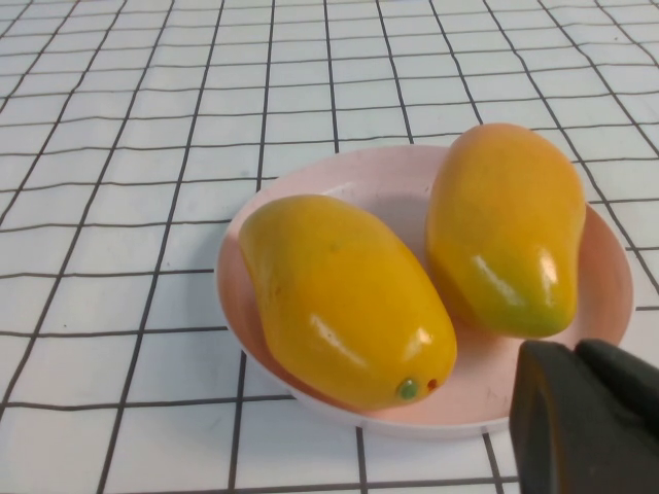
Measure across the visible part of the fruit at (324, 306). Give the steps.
Actual size ≈ 6.4 cm
Edge pixels: (261, 324), (428, 279)
Apparent size = √((428 − 261)² + (324 − 279)²) = 173 px
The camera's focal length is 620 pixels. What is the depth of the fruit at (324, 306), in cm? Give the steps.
Depth = focal length × actual size ÷ apparent size = 620 × 6.4 ÷ 173 = 22.9 cm
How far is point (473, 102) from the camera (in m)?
0.43
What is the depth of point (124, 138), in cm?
41.6
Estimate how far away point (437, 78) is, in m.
0.46
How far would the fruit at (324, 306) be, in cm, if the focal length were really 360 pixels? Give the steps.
Depth = focal length × actual size ÷ apparent size = 360 × 6.4 ÷ 173 = 13.3 cm
